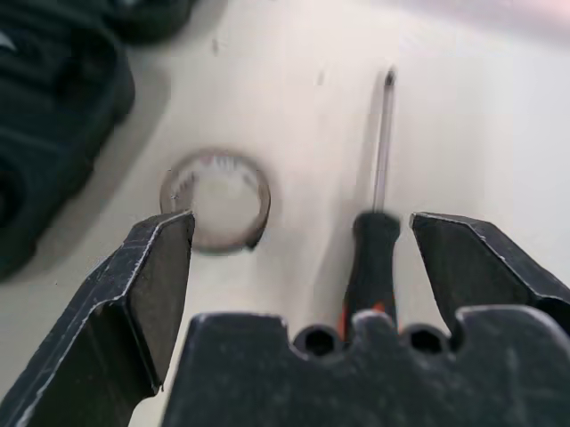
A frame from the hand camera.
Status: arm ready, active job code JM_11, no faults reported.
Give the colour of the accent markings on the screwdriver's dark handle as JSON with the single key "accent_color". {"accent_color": "red-orange"}
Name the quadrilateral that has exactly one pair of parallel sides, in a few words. A trapezoid (or trapezium)
The black-and-orange screwdriver at pixel (374, 228) is less than 4 inches from camera, true? Write 1 for yes and 0 for no. 0
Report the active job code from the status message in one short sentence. The active job code is JM_11.
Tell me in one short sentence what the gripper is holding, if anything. The gripper isn't holding anything.
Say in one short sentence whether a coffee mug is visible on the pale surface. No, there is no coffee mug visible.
